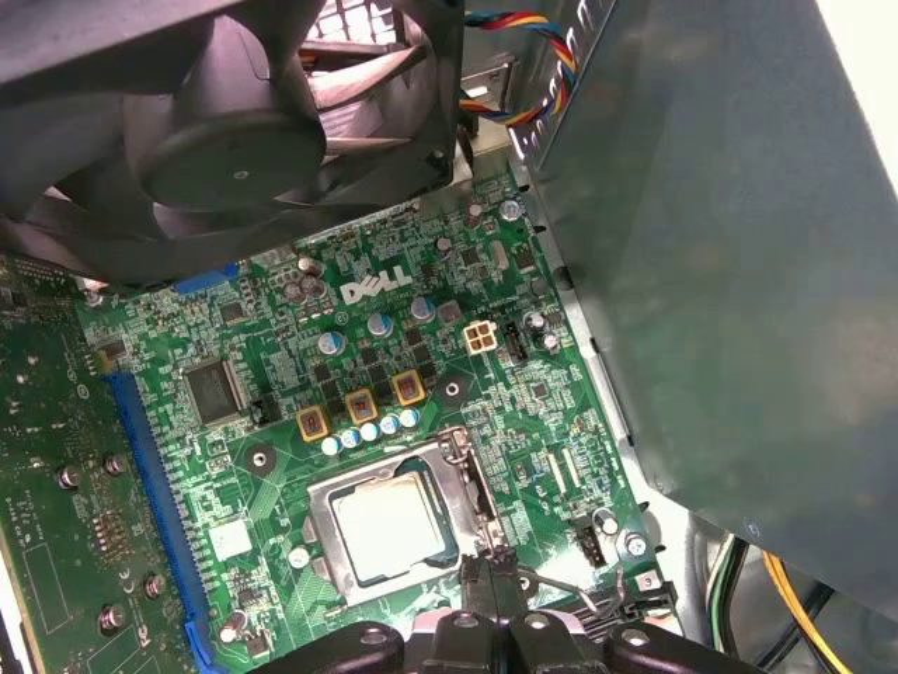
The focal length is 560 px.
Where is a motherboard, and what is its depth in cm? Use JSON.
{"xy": [357, 407], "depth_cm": 19.9}
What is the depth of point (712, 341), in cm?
12.7
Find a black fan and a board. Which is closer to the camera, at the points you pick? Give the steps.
Black fan: at (173, 150), depth ≈ 9.8 cm
Board: at (528, 407), depth ≈ 20.8 cm
Comparison: 9.8 < 20.8
Closer to the camera: black fan
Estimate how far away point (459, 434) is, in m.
0.20
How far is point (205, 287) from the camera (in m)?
0.21
